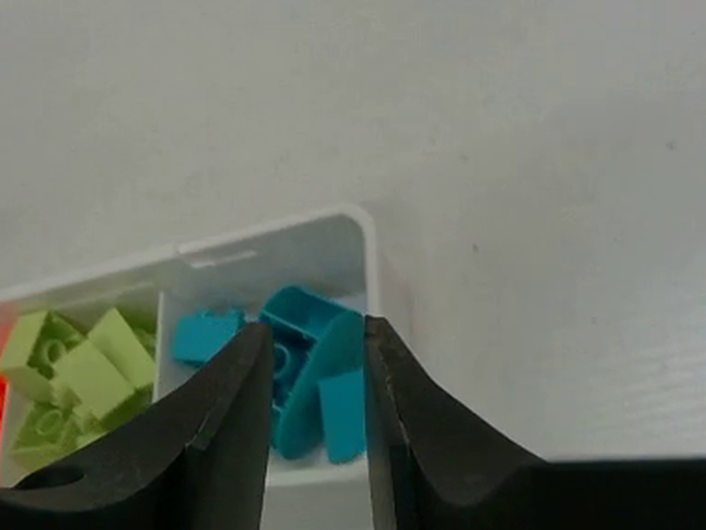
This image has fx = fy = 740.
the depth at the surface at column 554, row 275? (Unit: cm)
The camera is 29 cm from the surface at column 554, row 275.

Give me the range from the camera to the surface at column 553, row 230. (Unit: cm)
Somewhere near 30 cm.

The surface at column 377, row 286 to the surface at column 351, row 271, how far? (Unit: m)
It comes to 0.05 m.

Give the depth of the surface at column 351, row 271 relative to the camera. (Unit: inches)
Maybe 12 in.

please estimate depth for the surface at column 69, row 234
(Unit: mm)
419 mm, roughly.

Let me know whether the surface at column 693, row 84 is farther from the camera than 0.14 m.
yes

